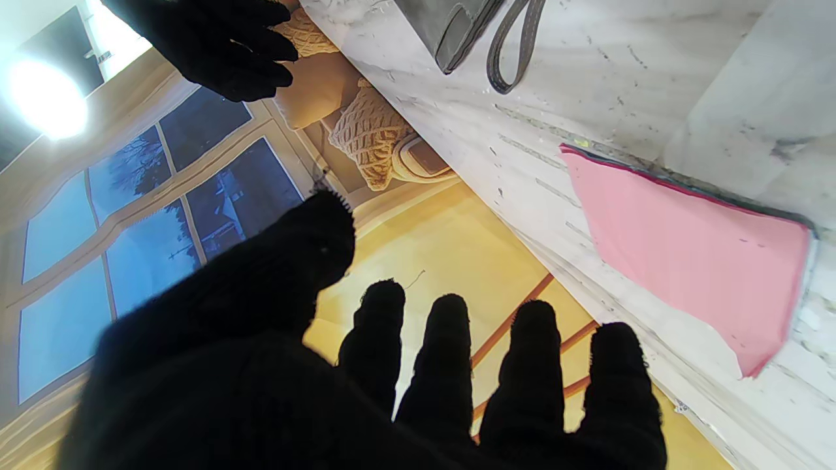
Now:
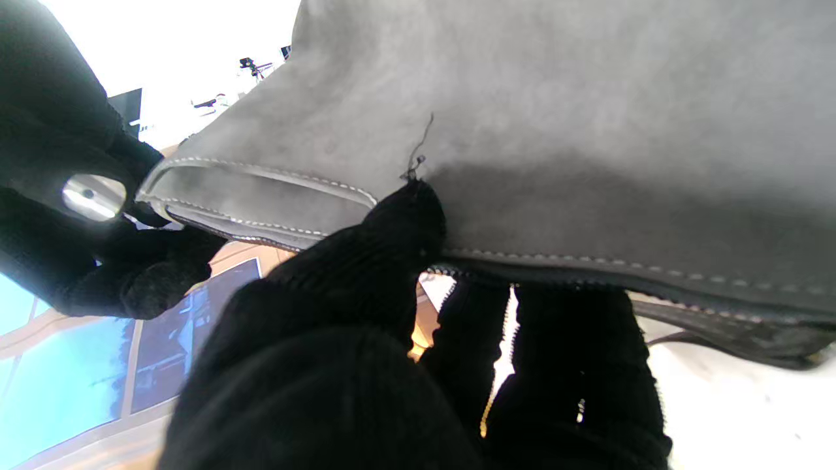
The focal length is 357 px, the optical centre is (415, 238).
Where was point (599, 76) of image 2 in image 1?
out of view
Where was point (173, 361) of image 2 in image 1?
[226, 228]
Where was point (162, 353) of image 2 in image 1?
[215, 224]
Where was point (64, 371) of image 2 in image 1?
[146, 253]
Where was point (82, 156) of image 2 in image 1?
out of view
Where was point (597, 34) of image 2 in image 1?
out of view
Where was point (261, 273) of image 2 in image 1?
[272, 146]
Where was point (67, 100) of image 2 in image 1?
out of view
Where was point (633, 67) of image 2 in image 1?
out of view
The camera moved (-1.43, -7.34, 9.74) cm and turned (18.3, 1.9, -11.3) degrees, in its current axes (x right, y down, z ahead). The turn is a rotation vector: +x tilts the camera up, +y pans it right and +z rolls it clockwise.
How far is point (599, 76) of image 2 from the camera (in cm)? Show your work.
Same point in image 1: out of view, so can't triangulate
Estimated depth ~ 10.5 cm
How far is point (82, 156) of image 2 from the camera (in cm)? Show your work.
Same point in image 1: out of view, so can't triangulate
Estimated depth ~ 11.3 cm
